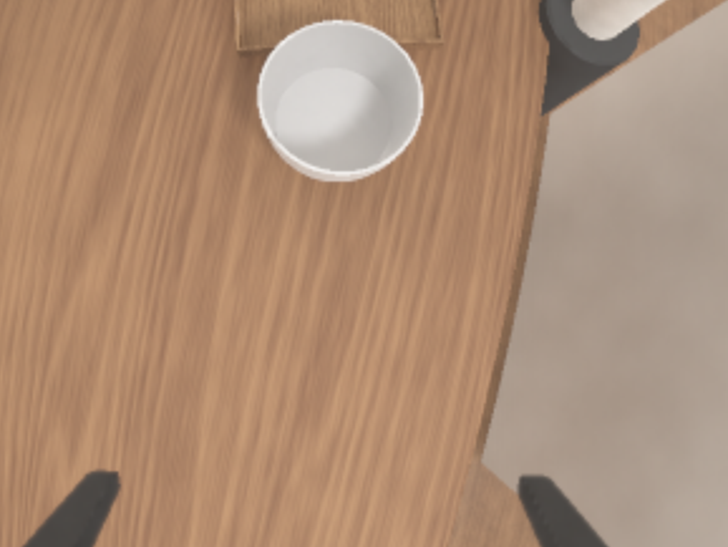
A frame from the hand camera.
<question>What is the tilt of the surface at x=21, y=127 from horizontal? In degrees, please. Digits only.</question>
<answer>0</answer>
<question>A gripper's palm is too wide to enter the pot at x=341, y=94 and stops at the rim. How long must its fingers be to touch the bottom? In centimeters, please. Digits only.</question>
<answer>6.6</answer>
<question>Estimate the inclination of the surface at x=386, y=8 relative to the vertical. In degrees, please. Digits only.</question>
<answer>90</answer>
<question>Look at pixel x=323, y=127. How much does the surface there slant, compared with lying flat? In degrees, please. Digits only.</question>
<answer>0</answer>
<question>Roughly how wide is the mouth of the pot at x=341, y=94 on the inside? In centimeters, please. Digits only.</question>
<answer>10.3</answer>
